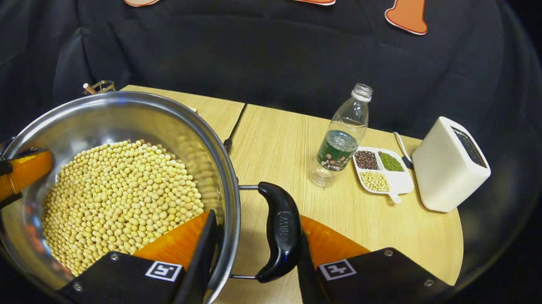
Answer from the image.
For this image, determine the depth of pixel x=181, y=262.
3.0 in
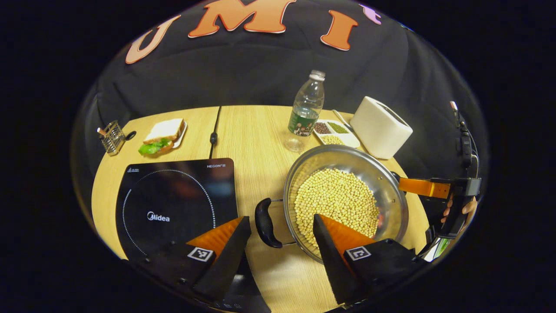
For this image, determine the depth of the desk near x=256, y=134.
14.8 in
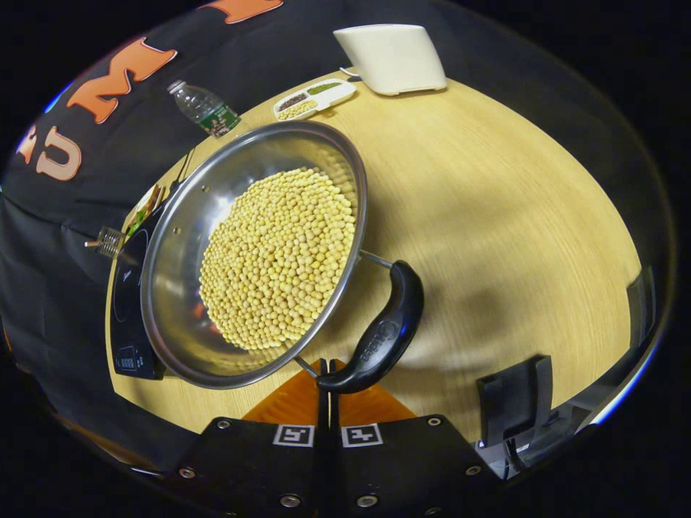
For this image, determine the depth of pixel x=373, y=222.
8.1 in
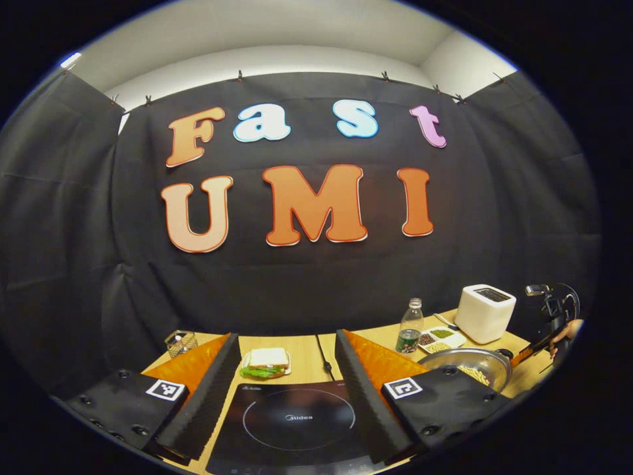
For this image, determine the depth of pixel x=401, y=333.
18.0 in
